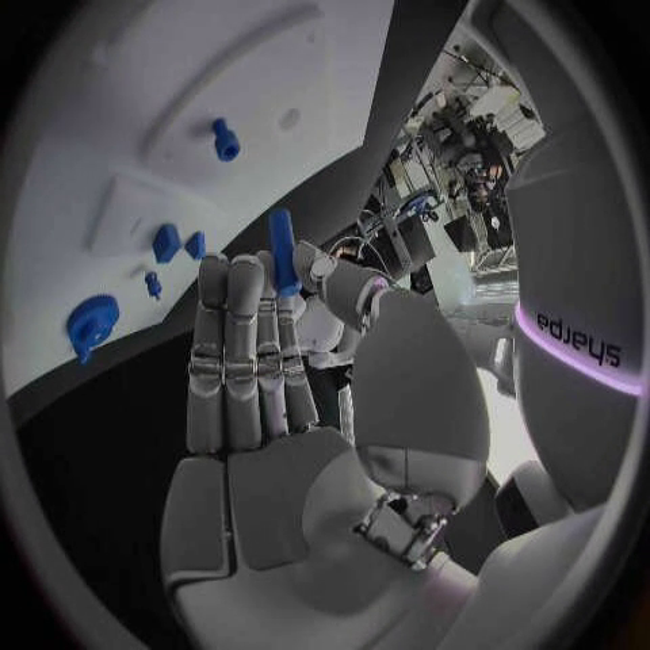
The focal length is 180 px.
I wonder if the surface at (362, 157) is further away from the camera than the blue stud seen at (224, 140). Yes or no? Answer: Yes.
depth check: the surface at (339, 127) beyond the surface at (444, 263)? Yes or no? Answer: No.
Give me the depth of the surface at (263, 197). Answer: 17.6cm.
Let me check the distance from the blue stud seen at (224, 140) to the surface at (362, 157). Answer: 21.1cm.
From the camera, how far is the surface at (417, 198)? Answer: 103.1cm.
Which lies at the greater depth: the surface at (268, 163) or the surface at (435, 148)? Answer: The surface at (435, 148).
Taking depth into account, what's the distance between the surface at (339, 127) and the surface at (263, 197)? Answer: 9.9cm.
What is the Euclidean distance between the surface at (435, 148) and the surface at (444, 263)? Answer: 175.1cm.
